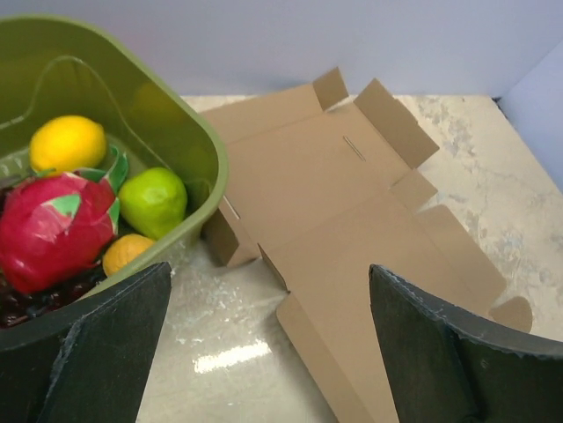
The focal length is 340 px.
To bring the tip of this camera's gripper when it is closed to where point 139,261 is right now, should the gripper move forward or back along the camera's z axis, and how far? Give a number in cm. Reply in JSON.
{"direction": "forward", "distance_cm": 9.1}

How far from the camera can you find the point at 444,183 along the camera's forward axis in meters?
0.622

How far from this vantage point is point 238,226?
0.464 m

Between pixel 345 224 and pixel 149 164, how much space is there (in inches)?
11.16

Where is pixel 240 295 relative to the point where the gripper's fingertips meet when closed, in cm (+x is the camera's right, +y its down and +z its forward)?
(-4.9, 7.5, 27.1)

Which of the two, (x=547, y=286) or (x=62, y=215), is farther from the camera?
(x=547, y=286)

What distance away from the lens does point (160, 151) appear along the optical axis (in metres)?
0.393

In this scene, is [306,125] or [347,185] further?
[306,125]

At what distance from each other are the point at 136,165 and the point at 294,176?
225mm

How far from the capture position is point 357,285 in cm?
47.0

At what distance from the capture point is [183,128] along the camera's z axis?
33.4 centimetres

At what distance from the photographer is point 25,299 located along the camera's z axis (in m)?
0.299

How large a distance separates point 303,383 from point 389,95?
0.485 meters

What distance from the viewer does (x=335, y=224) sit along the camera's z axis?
1.674ft

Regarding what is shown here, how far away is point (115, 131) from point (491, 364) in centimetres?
46.5

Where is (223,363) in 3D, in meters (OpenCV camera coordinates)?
(-0.071, 0.164, 0.376)

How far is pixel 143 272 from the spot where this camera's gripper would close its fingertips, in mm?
50

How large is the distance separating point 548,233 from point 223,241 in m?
0.616

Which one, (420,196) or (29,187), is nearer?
(29,187)

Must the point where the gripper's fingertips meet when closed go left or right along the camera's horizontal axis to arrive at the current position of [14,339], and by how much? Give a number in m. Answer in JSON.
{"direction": "left", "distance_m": 0.049}

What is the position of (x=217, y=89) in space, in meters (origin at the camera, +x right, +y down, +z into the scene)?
(-0.115, -0.206, 0.566)

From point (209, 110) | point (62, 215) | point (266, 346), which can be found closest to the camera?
point (62, 215)

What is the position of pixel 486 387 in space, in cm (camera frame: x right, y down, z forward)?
(3.7, 3.2, 6.3)

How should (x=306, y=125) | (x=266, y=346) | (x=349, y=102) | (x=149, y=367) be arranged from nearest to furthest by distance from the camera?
(x=149, y=367) → (x=266, y=346) → (x=306, y=125) → (x=349, y=102)

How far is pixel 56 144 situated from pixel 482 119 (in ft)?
2.648

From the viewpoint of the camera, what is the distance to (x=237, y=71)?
548 millimetres

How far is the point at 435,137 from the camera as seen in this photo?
0.682 meters
